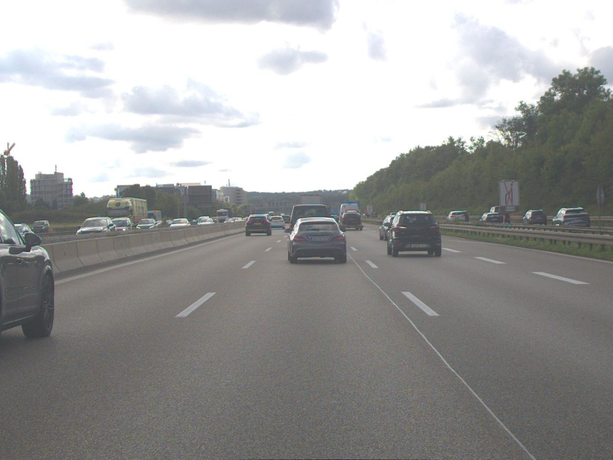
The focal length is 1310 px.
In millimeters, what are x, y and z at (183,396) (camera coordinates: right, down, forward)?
(-1002, 1346, 10701)

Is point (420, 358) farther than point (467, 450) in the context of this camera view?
Yes

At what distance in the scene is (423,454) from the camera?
8162 millimetres

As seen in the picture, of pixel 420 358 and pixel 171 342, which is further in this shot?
pixel 171 342

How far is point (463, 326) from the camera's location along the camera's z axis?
1684cm

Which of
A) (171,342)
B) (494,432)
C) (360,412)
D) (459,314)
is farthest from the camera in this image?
(459,314)

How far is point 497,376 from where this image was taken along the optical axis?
464 inches

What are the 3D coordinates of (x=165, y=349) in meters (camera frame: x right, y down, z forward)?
(-1.55, 1.30, 14.44)

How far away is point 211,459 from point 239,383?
3338mm

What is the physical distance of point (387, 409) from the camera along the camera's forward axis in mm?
9968

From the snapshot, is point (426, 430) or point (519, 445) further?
point (426, 430)

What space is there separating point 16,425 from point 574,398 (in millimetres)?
4305

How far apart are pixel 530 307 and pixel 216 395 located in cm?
1009

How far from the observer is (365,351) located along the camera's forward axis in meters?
14.0

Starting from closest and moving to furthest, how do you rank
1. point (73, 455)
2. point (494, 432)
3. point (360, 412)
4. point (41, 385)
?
point (73, 455) < point (494, 432) < point (360, 412) < point (41, 385)

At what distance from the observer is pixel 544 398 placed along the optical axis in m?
10.4

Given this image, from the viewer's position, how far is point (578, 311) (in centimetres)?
1877

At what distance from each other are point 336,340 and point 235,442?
256 inches

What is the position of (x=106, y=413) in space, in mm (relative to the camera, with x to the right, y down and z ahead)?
(-1488, 1358, 9816)

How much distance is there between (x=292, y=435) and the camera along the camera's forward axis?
28.7ft

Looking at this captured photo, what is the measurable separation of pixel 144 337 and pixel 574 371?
576cm

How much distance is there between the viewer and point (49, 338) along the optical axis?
620 inches

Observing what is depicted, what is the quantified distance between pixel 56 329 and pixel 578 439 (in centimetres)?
990
